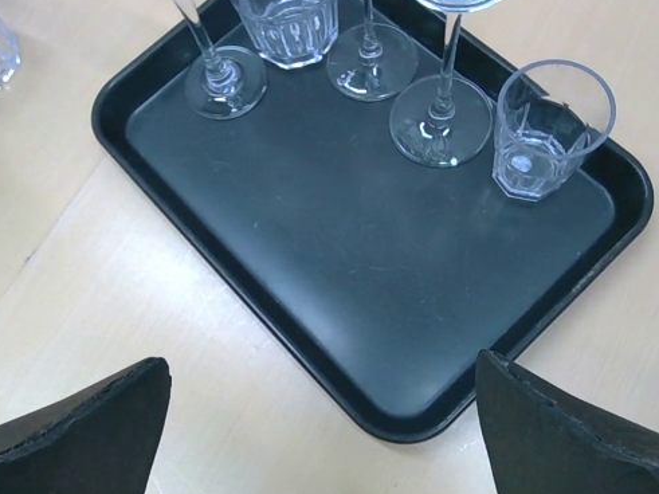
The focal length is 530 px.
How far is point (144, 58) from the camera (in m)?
0.393
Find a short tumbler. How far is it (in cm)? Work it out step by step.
Position in the image: (287, 8)
Edge pixels: (242, 20), (337, 20)
Span in pixels = 337 − 242 = 95 px
Actual span ≈ 6.8 cm
Depth = focal length × actual span ÷ span in pixels = 530 × 6.8 ÷ 95 = 37.9 cm
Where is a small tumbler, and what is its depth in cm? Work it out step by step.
Position in the image: (556, 105)
Edge pixels: (492, 174), (595, 71)
Span in pixels = √((595 − 492)² + (174 − 71)²) = 146 px
Actual span ≈ 8.4 cm
Depth = focal length × actual span ÷ span in pixels = 530 × 8.4 ÷ 146 = 30.5 cm
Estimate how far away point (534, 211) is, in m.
0.352
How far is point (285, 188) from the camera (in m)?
0.376
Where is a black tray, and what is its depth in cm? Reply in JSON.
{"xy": [385, 266], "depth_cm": 35.4}
